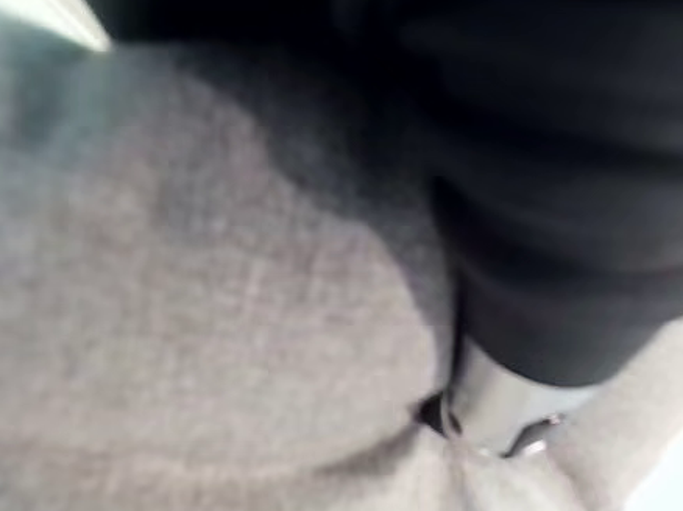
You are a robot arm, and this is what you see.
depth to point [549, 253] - 2.4 inches
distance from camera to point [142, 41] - 2.9 inches
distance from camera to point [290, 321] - 2.9 inches
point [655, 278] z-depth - 2.4 inches
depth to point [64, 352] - 2.7 inches
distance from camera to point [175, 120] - 2.7 inches
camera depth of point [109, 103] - 2.7 inches
